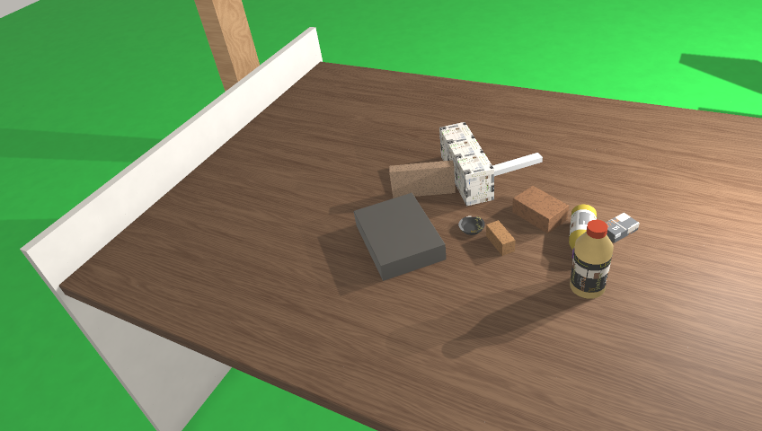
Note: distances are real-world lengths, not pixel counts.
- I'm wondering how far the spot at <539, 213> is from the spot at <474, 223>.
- approx. 13 cm
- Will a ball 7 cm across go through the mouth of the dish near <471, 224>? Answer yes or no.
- no
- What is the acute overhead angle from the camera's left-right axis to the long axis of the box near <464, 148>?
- approx. 78°
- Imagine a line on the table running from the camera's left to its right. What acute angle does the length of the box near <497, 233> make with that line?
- approx. 69°
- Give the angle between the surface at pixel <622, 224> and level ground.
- approx. 0°
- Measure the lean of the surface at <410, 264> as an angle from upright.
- approx. 0°
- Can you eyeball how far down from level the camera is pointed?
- approx. 41°
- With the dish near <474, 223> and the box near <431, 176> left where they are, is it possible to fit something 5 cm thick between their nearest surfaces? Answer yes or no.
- yes
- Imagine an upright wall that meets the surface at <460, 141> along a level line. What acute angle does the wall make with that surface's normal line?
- approx. 0°
